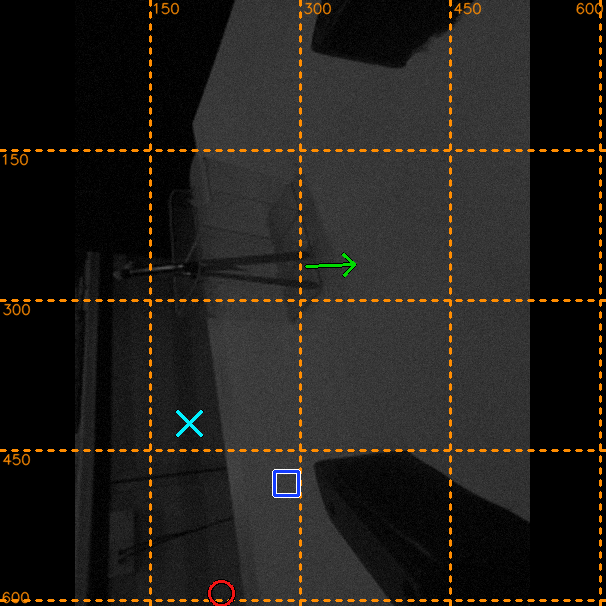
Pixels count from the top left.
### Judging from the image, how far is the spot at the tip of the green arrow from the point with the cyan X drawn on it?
1407 millimeters

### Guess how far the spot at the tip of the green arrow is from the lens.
296 millimeters

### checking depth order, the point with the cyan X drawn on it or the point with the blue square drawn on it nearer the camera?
the point with the blue square drawn on it

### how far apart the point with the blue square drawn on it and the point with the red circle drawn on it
1167 millimeters

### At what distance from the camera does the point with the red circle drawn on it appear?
1236 millimeters

